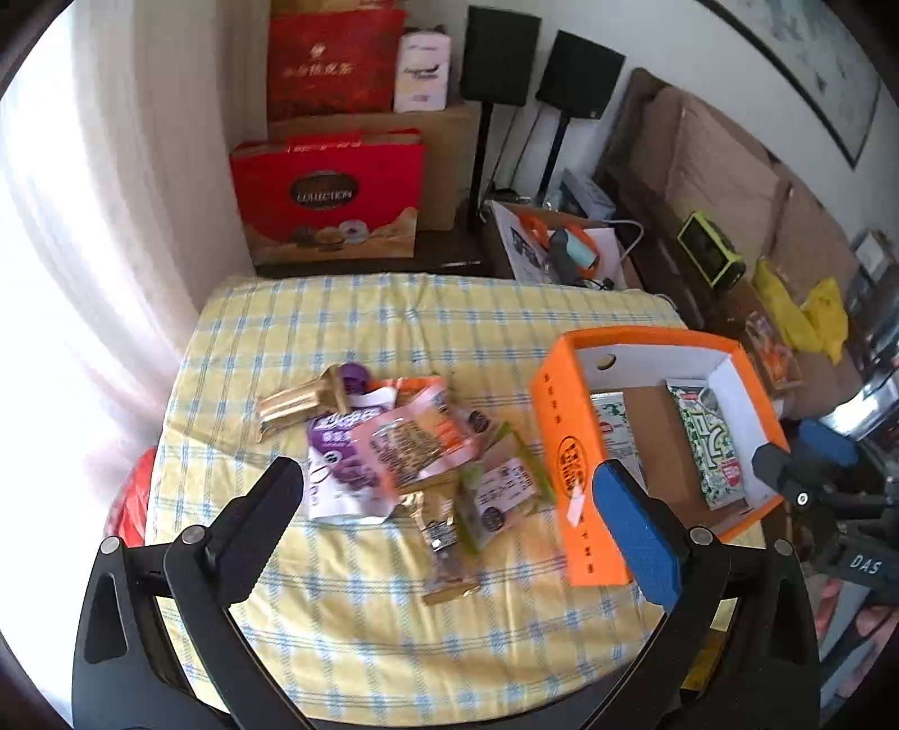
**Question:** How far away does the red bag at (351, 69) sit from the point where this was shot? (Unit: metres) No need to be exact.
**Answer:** 0.41 metres

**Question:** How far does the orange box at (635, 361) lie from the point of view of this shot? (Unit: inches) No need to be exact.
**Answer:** 11 inches

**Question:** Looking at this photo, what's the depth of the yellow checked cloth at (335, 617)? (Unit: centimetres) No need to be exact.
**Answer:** 17 centimetres

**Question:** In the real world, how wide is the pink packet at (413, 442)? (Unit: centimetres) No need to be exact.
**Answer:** 6 centimetres

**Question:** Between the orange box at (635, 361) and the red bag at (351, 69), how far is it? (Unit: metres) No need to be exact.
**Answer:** 0.60 metres

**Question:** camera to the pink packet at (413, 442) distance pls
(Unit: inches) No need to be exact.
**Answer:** 9 inches

